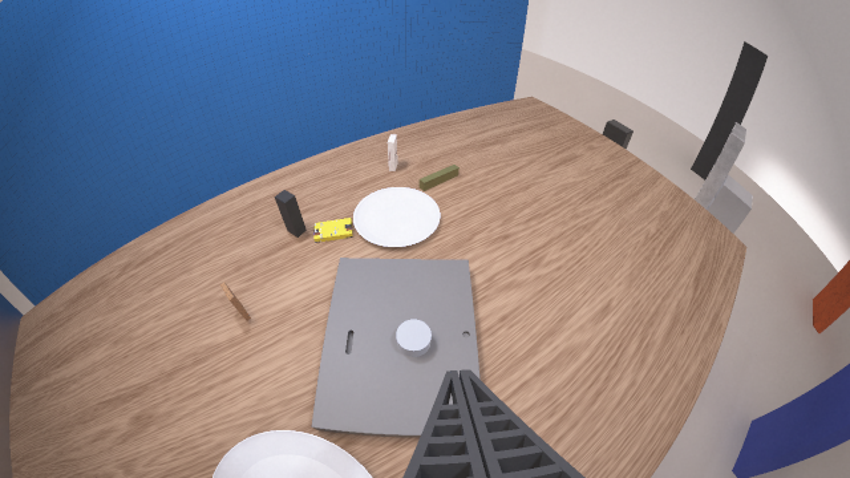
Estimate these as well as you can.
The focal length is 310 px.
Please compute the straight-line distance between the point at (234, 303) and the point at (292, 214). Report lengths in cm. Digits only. 15.1
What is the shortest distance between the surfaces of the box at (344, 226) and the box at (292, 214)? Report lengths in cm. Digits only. 1.4
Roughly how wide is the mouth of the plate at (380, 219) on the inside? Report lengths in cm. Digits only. 12.4
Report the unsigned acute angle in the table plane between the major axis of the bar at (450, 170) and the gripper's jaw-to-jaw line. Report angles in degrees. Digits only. 36
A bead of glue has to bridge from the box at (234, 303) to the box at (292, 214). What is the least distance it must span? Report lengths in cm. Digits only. 13.0
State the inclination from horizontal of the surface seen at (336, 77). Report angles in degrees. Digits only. 90
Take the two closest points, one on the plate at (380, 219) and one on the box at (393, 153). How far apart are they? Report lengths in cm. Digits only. 5.7
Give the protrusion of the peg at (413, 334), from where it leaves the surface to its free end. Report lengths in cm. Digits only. 1.7
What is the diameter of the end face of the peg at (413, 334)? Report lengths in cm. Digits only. 3.5
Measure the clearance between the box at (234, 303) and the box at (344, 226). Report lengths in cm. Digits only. 13.8
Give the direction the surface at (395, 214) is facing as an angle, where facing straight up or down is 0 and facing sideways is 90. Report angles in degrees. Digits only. 0
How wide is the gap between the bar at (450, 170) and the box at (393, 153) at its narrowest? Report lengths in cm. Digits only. 6.4
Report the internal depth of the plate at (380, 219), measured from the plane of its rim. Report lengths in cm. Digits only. 0.7
